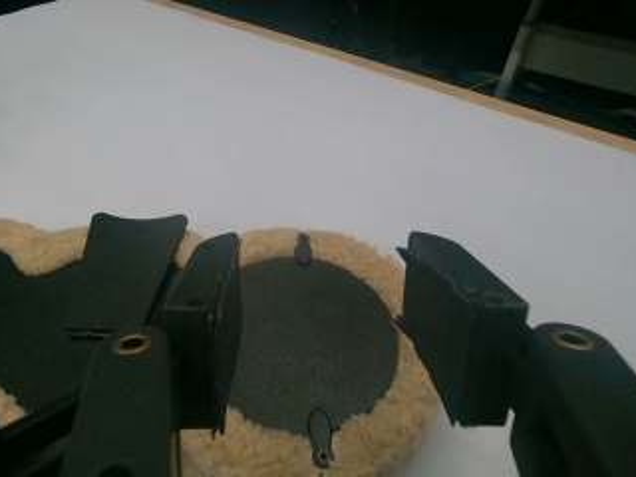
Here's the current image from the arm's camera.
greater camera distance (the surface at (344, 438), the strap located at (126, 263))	strap located at (126, 263)
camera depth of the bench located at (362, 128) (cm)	38
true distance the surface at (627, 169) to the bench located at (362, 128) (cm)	22
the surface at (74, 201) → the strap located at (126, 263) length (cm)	7
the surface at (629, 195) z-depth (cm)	35
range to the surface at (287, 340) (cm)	23
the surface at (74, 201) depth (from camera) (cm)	28
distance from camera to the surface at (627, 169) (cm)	38
